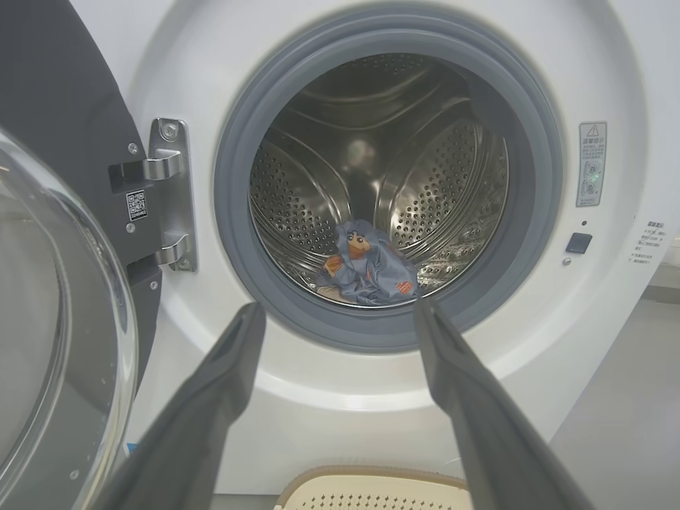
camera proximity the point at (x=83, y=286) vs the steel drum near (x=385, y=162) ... The point at (x=83, y=286)
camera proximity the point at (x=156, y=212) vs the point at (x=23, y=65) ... The point at (x=23, y=65)
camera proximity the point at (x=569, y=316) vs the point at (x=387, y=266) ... The point at (x=569, y=316)
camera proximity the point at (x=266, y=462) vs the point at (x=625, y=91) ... The point at (x=625, y=91)
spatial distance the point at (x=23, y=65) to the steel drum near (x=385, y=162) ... 54 cm
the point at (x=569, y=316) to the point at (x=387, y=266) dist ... 22 cm
